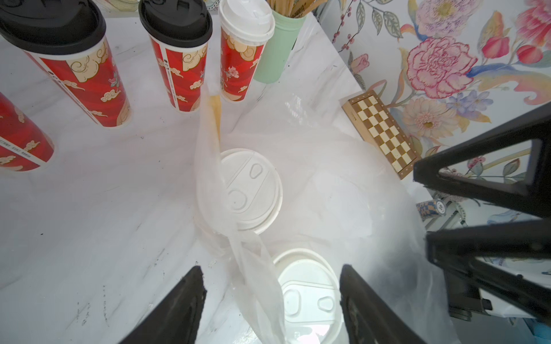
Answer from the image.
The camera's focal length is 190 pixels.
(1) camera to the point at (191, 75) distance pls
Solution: 301 millimeters
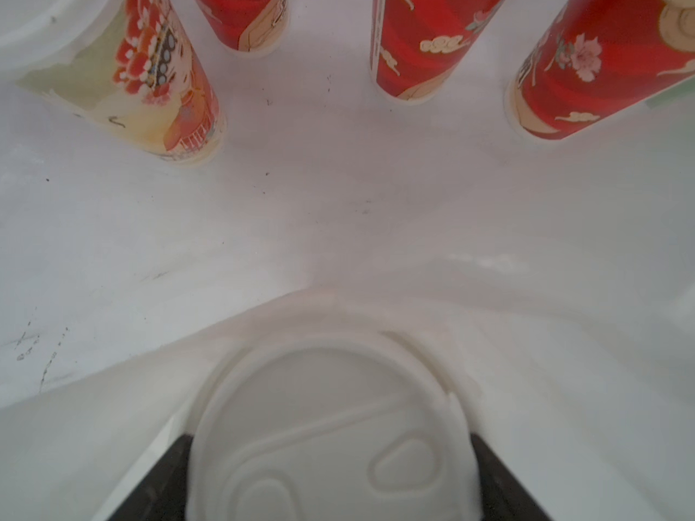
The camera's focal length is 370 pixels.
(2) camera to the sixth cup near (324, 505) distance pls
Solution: 81 millimeters
